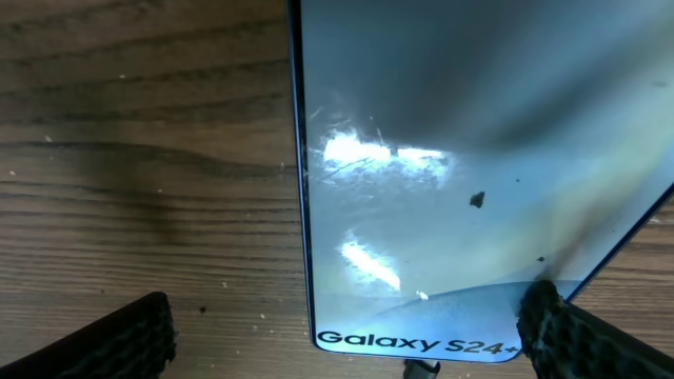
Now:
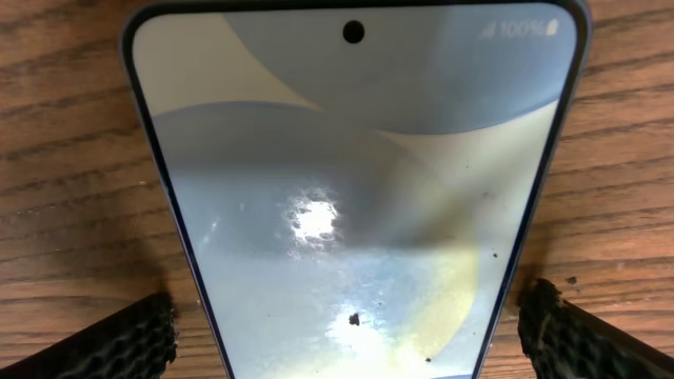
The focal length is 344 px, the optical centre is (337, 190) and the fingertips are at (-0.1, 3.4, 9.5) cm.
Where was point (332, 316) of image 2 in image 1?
[453, 191]
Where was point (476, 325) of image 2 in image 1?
[620, 222]
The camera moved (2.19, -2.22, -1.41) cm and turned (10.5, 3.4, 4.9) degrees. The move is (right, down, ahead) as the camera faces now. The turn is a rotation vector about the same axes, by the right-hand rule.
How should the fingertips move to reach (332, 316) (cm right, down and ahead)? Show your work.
Same point in image 1: (453, 191)
Lens distortion: small
Corrected for the turn = (453, 191) rotated by (-10.5, -3.4, -4.9) degrees = (435, 245)
Disparity in x = 435 − 332 = 103 px
Pixels from centre = 435 − 337 = 98 px
Depth = (focal length × move right − pixels from centre × move ahead) / disparity = (344 × 2.19 − 98 × (-1.41)) / 103 = (753.36 − (-138.18)) / 103 = 891.54 / 103 = 8.7 cm
Right of the camera = (x − centre x) × depth / focal length = (332 − 337) × 8.7 / 344 = -0.1 cm
Down from the camera = (y − centre y) × depth / focal length = (316 − 190) × 8.7 / 344 = 3.2 cm
Offset = (right, down, depth) − fingertips = (-0.1, 3.2, 8.7) − (-0.1, 3.4, 9.5) = (0.0, -0.2, -0.8) cm
Between the fingers? yes
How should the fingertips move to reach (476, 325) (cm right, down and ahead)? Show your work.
Same point in image 1: (620, 222)
Lens distortion: small
Corrected for the turn = (620, 222) rotated by (-10.5, -3.4, -4.9) degrees = (599, 261)
Disparity in x = 599 − 476 = 123 px
Pixels from centre = 599 − 337 = 262 px
Depth = (focal length × move right − pixels from centre × move ahead) / disparity = (344 × 2.19 − 262 × (-1.41)) / 123 = (753.36 − (-369.42)) / 123 = 1122.78 / 123 = 9.1 cm
Right of the camera = (x − centre x) × depth / focal length = (476 − 337) × 9.1 / 344 = 3.7 cm
Down from the camera = (y − centre y) × depth / focal length = (325 − 190) × 9.1 / 344 = 3.6 cm
Offset = (right, down, depth) − fingertips = (3.7, 3.6, 9.1) − (-0.1, 3.4, 9.5) = (3.8, 0.2, -0.4) cm
Between the fingers? maybe
